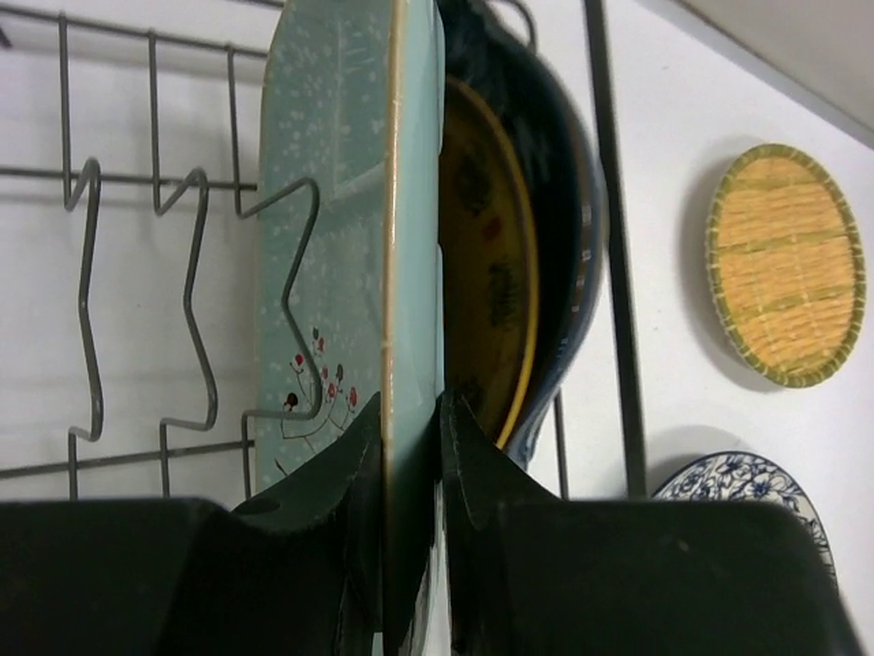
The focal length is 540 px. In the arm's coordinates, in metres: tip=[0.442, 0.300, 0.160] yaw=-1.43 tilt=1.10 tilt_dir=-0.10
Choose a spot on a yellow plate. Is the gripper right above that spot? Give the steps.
Yellow plate: at (486, 219)
Spot straight below the gripper: (323, 412)
Error right in the picture ≈ 0.016 m
Error up in the picture ≈ 0.052 m
Picture right, in the arm's axes = (cos(yaw), sin(yaw)) = (cos(-1.43), sin(-1.43)) = (0.140, -0.990)
Picture up, in the arm's axes = (-sin(yaw), cos(yaw)) = (0.990, 0.140)
Move = error right × picture right + error up × picture up = 0.016 × (0.140, -0.990) + 0.052 × (0.990, 0.140) = (0.054, -0.009) m
Goal = tip + move = (0.442, 0.300) + (0.054, -0.009) = (0.496, 0.291) m
Distance to move = √(0.054² + (-0.009)²) = 0.055 m
Lined up (within 0.02 m)? 0.055 ≥ 0.02, so no
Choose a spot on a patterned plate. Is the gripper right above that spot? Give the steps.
Patterned plate: at (729, 474)
Spot straight below the gripper: (323, 412)
Error right in the picture ≈ 0.268 m
Error up in the picture ≈ -0.042 m
Picture right, in the arm's axes = (cos(yaw), sin(yaw)) = (cos(-1.43), sin(-1.43)) = (0.140, -0.990)
Picture up, in the arm's axes = (-sin(yaw), cos(yaw)) = (0.990, 0.140)
Move = error right × picture right + error up × picture up = 0.268 × (0.140, -0.990) + (-0.042) × (0.990, 0.140) = (-0.004, -0.271) m
Goal = tip + move = (0.442, 0.300) + (-0.004, -0.271) = (0.438, 0.029) m
Distance to move = √((-0.004)² + (-0.271)²) = 0.271 m
Lined up (within 0.02 m)? 0.271 ≥ 0.02, so no
